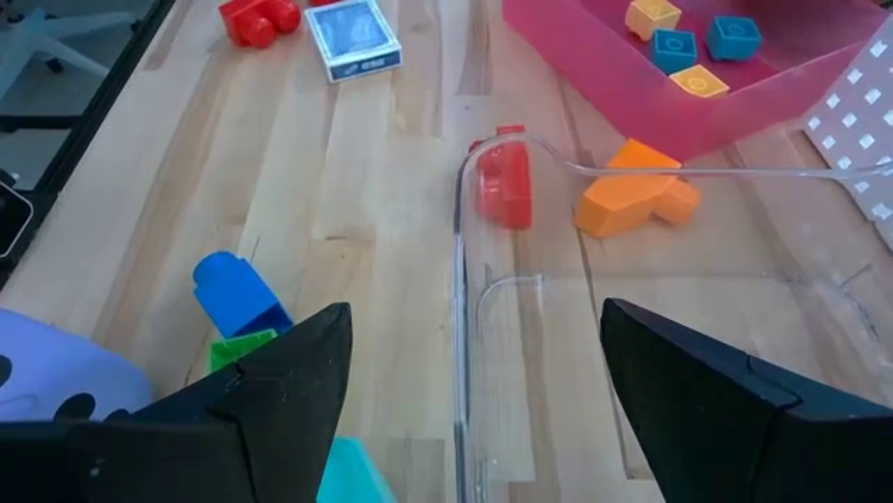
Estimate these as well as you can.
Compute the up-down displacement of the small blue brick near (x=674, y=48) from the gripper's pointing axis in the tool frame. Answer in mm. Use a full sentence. In the tool frame, the up-or-down offset from the tool line to the small blue brick near (x=674, y=48) is 81 mm up.
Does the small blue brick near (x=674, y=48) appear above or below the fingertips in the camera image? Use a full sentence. In the camera image, the small blue brick near (x=674, y=48) is above the fingertips.
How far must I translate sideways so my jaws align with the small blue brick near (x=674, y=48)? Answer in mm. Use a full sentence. The horizontal offset in the image from the tool tip to the small blue brick near (x=674, y=48) is 177 mm right.
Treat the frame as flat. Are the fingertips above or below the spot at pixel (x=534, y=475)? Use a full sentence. The fingertips appear above the spot at pixel (x=534, y=475) in the frame.
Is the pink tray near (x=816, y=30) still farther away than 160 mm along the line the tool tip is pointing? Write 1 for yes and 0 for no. 1
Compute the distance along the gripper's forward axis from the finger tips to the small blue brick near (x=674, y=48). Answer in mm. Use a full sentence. In the gripper's forward direction, the gap from the tips to the small blue brick near (x=674, y=48) measures 307 mm.
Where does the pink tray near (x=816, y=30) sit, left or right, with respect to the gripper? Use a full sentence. Relative to the end effector, the pink tray near (x=816, y=30) falls on the right.
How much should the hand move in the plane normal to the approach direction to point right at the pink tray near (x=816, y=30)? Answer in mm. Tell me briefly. The gripper should go 281 mm right and 94 mm up.
